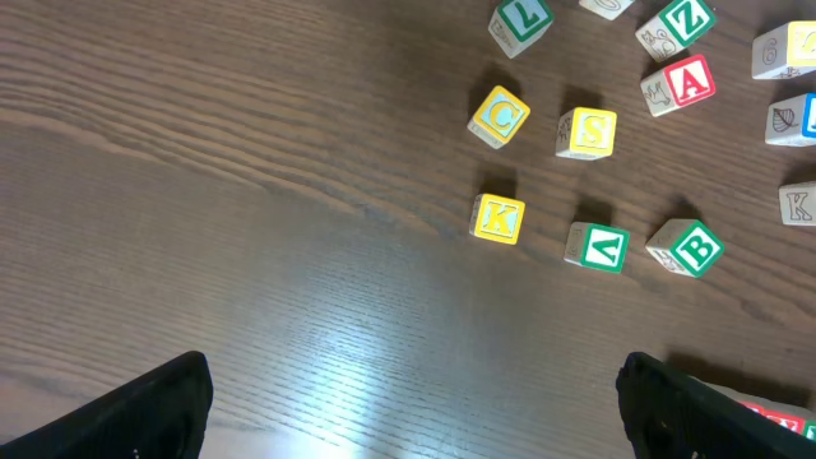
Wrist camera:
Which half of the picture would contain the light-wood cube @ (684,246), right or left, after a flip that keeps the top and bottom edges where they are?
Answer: left
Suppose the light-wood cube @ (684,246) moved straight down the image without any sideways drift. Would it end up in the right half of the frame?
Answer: yes
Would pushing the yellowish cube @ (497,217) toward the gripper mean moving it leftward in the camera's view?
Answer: yes
